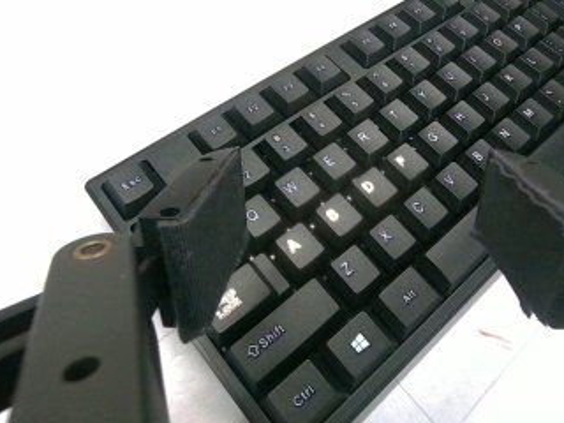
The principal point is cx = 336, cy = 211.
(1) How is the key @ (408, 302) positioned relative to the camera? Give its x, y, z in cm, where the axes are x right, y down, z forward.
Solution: 2.5, 3.1, 13.3
